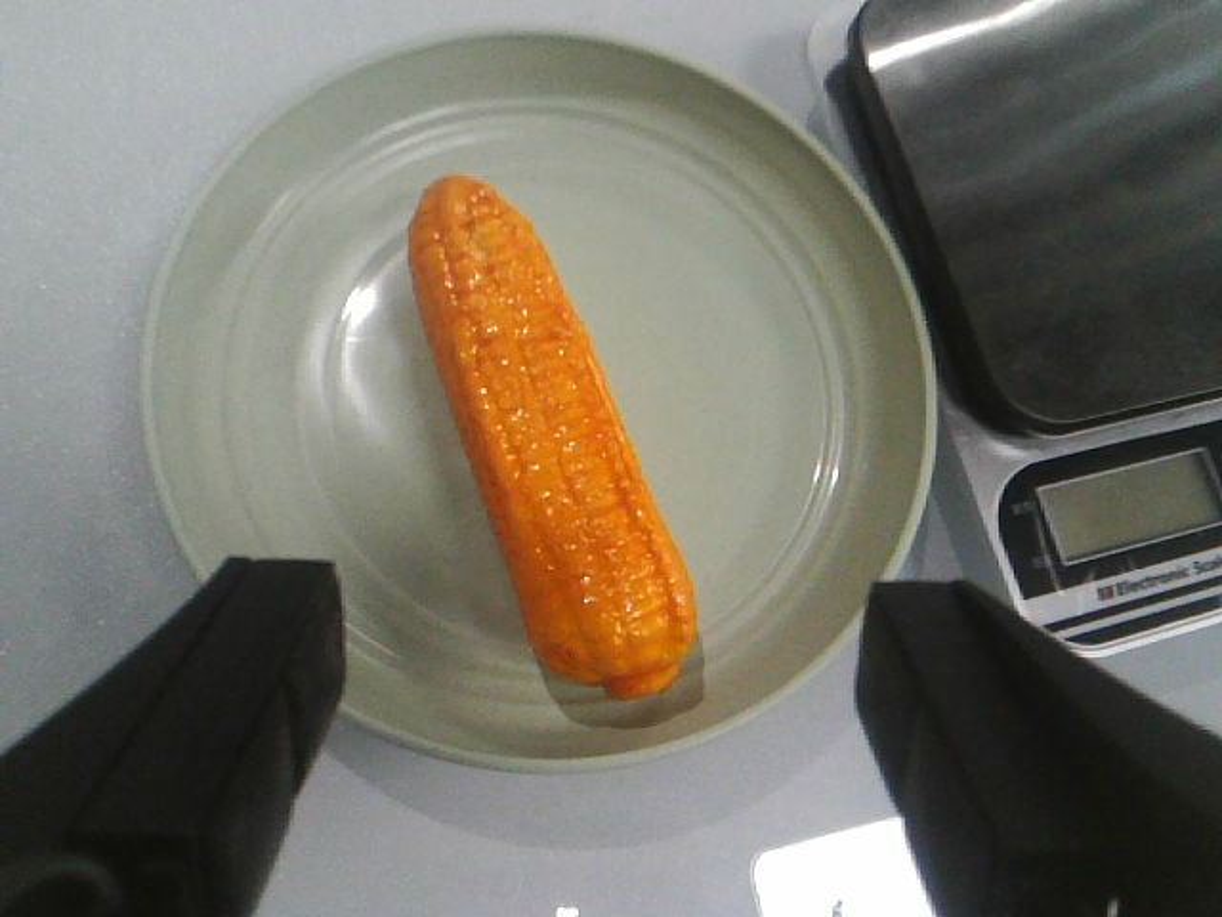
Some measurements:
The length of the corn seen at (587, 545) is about 13.4 centimeters.
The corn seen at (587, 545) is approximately 3.7 centimeters in width.
